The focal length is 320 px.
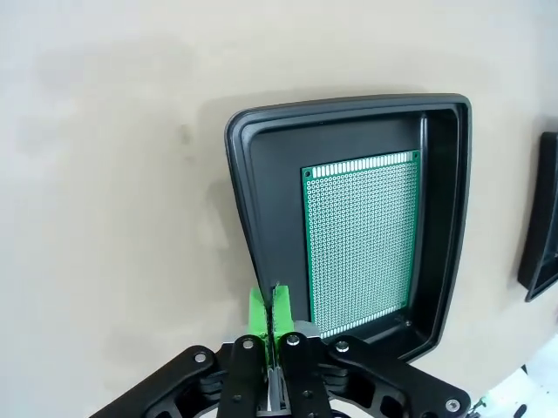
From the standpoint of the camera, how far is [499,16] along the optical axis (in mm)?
169

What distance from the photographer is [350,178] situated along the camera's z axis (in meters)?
0.156

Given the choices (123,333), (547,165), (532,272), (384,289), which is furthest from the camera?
(532,272)

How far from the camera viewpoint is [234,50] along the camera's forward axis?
0.133m

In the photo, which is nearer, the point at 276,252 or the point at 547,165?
the point at 276,252

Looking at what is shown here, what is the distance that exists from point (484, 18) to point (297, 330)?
0.801 feet

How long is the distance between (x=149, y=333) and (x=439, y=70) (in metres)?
0.239

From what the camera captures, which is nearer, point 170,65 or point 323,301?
point 170,65

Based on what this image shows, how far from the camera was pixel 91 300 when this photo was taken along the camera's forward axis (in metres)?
0.148

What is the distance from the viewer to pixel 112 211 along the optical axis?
13.9 centimetres

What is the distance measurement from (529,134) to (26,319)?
0.407m

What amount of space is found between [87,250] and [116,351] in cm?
6.8

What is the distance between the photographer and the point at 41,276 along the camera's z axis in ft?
0.443

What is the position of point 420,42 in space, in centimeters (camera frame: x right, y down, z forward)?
(8.6, -10.4, 15.8)

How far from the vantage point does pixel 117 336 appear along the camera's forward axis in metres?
0.159

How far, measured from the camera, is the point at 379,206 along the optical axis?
16.7 cm

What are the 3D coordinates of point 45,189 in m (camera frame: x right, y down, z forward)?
(-0.113, -0.012, 0.125)

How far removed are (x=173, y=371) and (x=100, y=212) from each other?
0.293 ft

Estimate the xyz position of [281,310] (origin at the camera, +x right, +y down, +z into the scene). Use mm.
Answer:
(1, 40, 127)

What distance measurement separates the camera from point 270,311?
132 mm

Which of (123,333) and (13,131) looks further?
(123,333)

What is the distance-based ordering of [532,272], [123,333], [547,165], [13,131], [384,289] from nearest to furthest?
[13,131]
[123,333]
[384,289]
[547,165]
[532,272]

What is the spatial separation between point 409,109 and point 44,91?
6.78 inches
